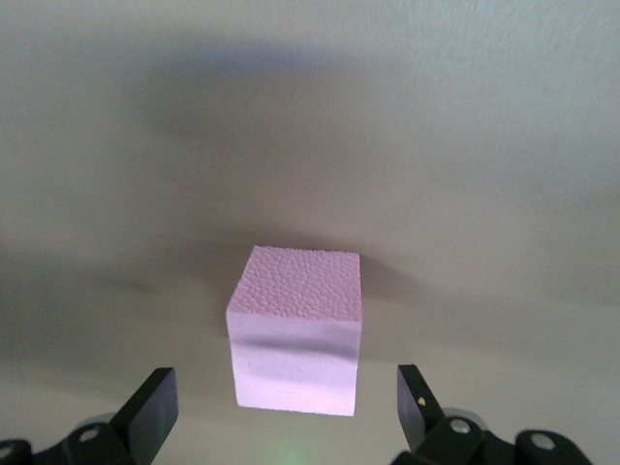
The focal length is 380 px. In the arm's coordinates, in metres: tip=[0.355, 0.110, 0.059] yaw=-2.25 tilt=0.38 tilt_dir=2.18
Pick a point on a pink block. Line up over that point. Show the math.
Pink block: at (294, 312)
Going straight down, the gripper lands at: (288, 367)
Gap right in the image ≈ 0.003 m
Gap up in the image ≈ 0.027 m
Image right, in the arm's axes = (cos(yaw), sin(yaw)) = (cos(-2.25), sin(-2.25)) = (-0.628, -0.778)
Image up, in the arm's axes = (-sin(yaw), cos(yaw)) = (0.778, -0.628)
Move = gap right * image right + gap up * image up = 0.003 * (-0.628, -0.778) + 0.027 * (0.778, -0.628) = (0.019, -0.019) m
New position = tip + move = (0.355, 0.110) + (0.019, -0.019) = (0.374, 0.091) m
Distance to move = sqrt(0.019^2 + (-0.019)^2) = 0.027 m
Lined up to begin with (within 0.02 m)? 0.027 >= 0.02, so no
